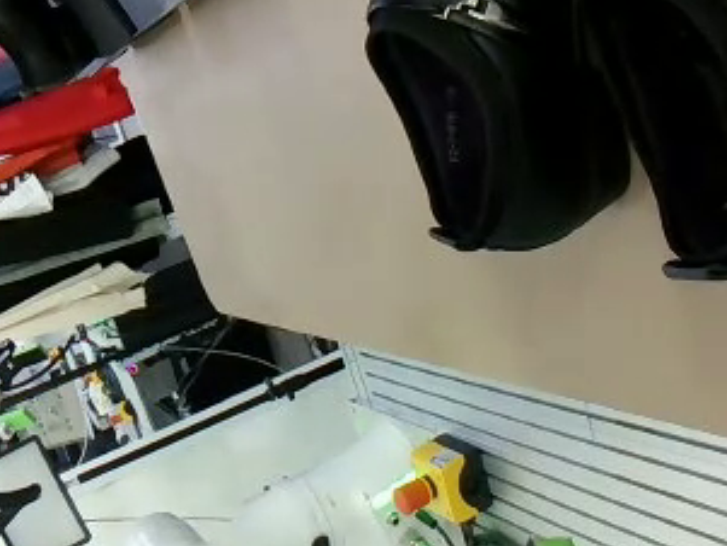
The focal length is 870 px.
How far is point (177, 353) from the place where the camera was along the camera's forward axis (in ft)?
13.463

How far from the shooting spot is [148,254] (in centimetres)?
230.0

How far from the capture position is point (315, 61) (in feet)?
2.237

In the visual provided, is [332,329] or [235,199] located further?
[235,199]

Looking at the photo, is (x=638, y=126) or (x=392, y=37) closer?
(x=638, y=126)

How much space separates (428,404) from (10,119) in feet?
4.588

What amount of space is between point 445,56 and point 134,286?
6.395ft

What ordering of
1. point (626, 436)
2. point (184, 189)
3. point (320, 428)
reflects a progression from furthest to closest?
point (320, 428), point (184, 189), point (626, 436)

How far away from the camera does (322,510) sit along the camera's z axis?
106.6 centimetres

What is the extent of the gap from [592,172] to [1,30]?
768 mm

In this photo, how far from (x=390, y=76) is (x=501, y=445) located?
61.3 centimetres

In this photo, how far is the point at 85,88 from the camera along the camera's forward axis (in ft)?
6.865

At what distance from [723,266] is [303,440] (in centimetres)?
119.8

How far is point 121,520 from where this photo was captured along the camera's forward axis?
132.2 cm

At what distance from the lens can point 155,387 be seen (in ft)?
13.896

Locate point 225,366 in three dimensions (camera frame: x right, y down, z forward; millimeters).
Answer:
(-656, 444, 4151)

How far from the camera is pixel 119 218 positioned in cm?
218.9

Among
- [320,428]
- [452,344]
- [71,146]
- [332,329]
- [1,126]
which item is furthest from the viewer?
[71,146]

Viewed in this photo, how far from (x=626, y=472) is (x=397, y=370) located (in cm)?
40.2

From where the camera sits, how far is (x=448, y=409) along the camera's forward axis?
3.366 ft

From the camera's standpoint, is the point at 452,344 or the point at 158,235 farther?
the point at 158,235

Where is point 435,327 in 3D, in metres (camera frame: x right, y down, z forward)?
(0.057, 0.042, 0.684)

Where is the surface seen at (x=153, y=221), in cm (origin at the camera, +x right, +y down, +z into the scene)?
(-54.7, -13.9, 225.0)
